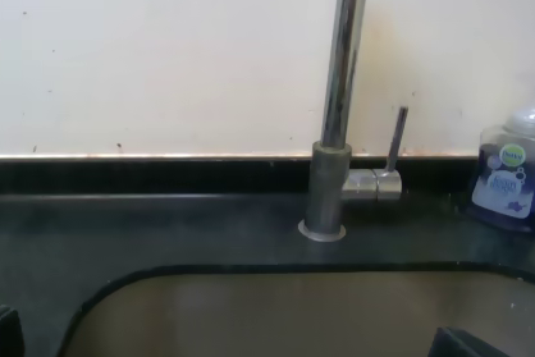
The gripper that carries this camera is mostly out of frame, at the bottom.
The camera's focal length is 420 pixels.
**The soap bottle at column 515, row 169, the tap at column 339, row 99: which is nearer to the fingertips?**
The tap

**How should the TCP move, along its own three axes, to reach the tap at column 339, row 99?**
Right by 0.097 m, down by 0.028 m and forward by 0.303 m

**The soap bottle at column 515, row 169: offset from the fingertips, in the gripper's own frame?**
Right by 0.292 m, down by 0.106 m and forward by 0.324 m

